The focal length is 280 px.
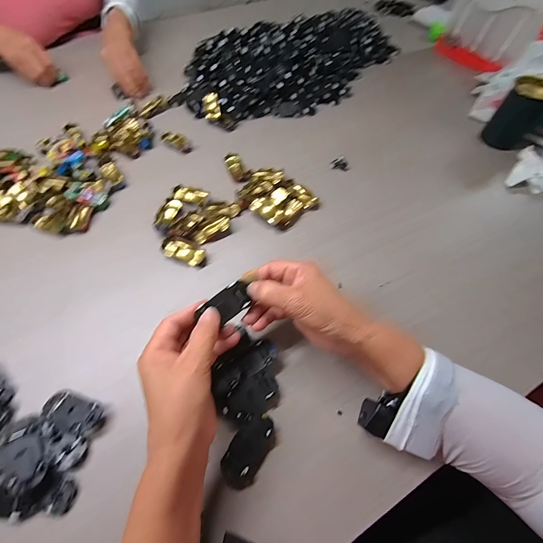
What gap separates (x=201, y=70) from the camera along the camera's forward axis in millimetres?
615

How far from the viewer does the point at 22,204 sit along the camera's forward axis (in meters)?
0.460

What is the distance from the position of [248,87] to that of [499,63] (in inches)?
23.74

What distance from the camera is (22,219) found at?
0.436m

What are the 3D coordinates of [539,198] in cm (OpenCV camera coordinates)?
(46.2, -12.6, 48.1)

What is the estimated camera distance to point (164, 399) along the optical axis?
22.2cm

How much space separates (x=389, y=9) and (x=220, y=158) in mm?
870

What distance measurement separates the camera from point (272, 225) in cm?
43.2

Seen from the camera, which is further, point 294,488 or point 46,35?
point 46,35

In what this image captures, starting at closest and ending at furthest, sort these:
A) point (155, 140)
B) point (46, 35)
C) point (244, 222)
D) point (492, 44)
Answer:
point (244, 222)
point (155, 140)
point (492, 44)
point (46, 35)

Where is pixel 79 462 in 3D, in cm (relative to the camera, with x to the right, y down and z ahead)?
(-19.8, 19.7, 28.8)

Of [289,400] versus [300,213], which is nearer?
[289,400]

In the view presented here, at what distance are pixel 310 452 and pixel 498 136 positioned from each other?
0.689 meters

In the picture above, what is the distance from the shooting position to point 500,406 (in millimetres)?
266

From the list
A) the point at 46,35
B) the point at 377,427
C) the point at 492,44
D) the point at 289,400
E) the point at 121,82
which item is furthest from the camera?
the point at 46,35

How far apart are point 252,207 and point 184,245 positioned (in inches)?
4.82

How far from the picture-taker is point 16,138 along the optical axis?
2.947 ft

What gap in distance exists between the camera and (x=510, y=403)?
0.267m

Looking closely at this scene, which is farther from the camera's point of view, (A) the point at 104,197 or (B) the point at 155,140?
(B) the point at 155,140

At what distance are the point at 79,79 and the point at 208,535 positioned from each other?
1.293m

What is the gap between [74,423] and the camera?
0.967 ft

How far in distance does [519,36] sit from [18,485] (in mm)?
1132

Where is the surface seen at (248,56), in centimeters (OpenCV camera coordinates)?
(-4.8, -45.5, 59.1)
